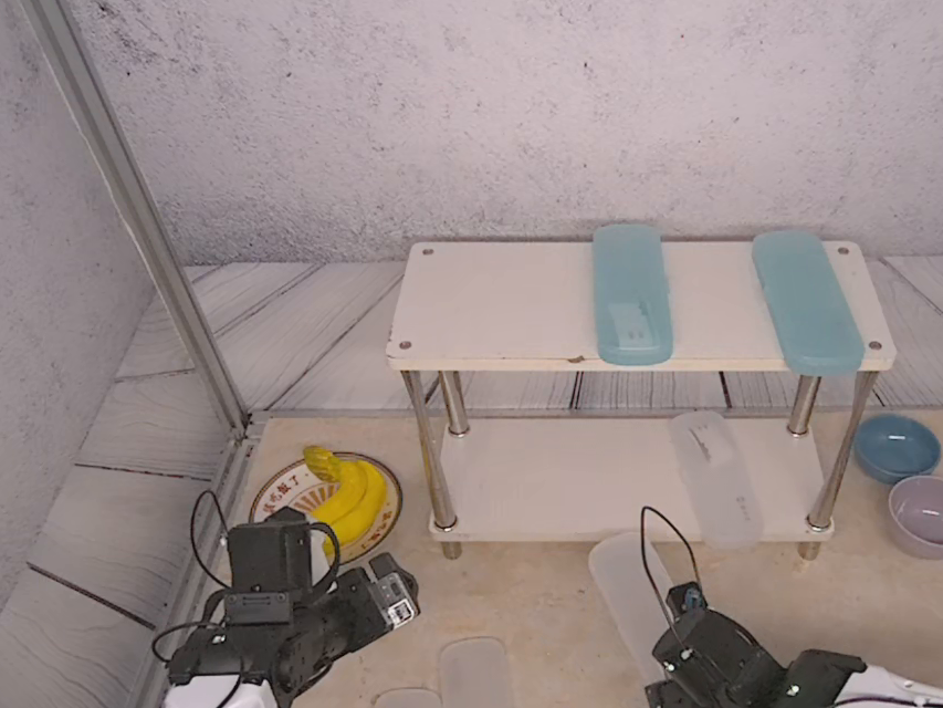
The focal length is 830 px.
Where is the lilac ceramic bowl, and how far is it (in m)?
(930, 516), 1.081 m
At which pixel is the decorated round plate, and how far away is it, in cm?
(292, 485), 114.5 cm
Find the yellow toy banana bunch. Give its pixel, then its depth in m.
(353, 500), 1.065 m
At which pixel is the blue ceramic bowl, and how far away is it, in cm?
(891, 448), 116.9 cm
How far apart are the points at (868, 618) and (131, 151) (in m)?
1.027
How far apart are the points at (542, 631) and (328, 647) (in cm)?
34.7
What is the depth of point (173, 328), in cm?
112.0
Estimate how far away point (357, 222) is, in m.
1.043
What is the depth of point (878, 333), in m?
0.828
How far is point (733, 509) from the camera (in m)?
1.026
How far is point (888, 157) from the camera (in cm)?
97.8
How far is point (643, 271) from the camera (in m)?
0.886
